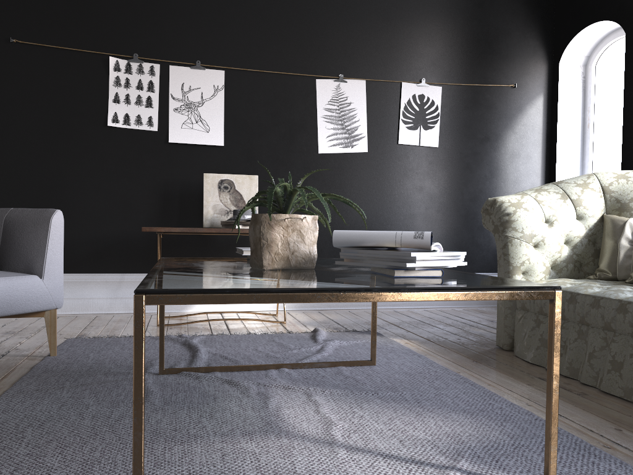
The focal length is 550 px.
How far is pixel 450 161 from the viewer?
5.22 m

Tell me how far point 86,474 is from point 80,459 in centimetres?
12

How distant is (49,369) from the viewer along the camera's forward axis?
2674mm

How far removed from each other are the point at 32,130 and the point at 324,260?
10.1 ft

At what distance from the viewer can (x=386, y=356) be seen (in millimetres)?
3080

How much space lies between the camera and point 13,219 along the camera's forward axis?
3.02 meters

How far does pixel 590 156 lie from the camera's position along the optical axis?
17.6 feet

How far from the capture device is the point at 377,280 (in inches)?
60.8

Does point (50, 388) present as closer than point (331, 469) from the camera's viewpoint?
No

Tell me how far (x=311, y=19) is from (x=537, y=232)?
2826 millimetres

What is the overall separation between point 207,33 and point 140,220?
169cm

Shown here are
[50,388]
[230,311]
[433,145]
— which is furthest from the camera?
[433,145]

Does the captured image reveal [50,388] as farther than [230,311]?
No

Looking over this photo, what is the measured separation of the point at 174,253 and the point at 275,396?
2637mm

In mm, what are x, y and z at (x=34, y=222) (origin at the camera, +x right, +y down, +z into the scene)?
(-1517, -137, 2946)

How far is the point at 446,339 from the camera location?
363cm

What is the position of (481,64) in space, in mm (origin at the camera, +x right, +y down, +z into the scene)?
(1582, -1770, 5262)

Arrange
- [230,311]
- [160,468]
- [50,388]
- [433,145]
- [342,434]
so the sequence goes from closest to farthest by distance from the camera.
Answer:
[160,468] → [342,434] → [50,388] → [230,311] → [433,145]

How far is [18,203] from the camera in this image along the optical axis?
435 centimetres

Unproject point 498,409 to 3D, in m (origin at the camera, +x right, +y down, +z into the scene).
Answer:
(0.72, 0.64, 2.18)

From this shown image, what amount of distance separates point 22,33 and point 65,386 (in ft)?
10.6

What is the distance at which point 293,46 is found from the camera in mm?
4826

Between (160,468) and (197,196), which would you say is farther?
(197,196)
